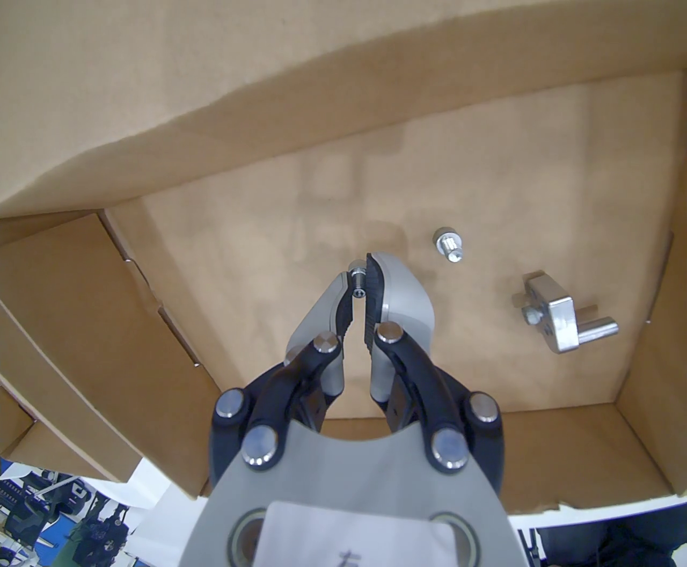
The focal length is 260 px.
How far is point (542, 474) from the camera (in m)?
0.146
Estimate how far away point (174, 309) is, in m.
0.171
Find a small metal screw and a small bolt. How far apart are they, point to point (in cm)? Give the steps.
Small metal screw: pixel (447, 241), depth ~ 12.3 cm
Small bolt: pixel (533, 315), depth ~ 13.0 cm
Gap in the image plane ~ 6.0 cm
Depth gap = 13.0 - 12.3 = 0.7 cm
Distance = sqrt(gap in the image plane**2 + depth gap**2) = sqrt(6.0**2 + 0.7**2) = 6.0 cm
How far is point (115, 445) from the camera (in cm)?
19.1
